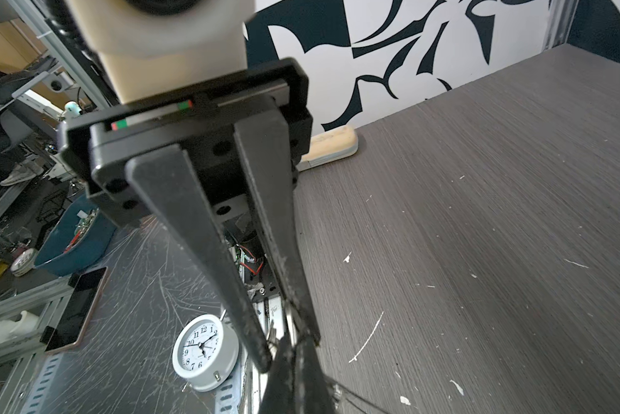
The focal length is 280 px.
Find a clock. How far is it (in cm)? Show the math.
Location: (206, 344)
Endpoints: (179, 335), (231, 369)
Size in pixels = sqrt((231 - 179)^2 + (369 - 335)^2) = 62 px
True size ≈ 9.3 cm
Depth = focal length * true size / size in pixels = 280 * 9.3 / 62 = 42.0 cm
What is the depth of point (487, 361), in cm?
31.9
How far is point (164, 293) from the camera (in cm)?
54.4
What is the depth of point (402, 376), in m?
0.34
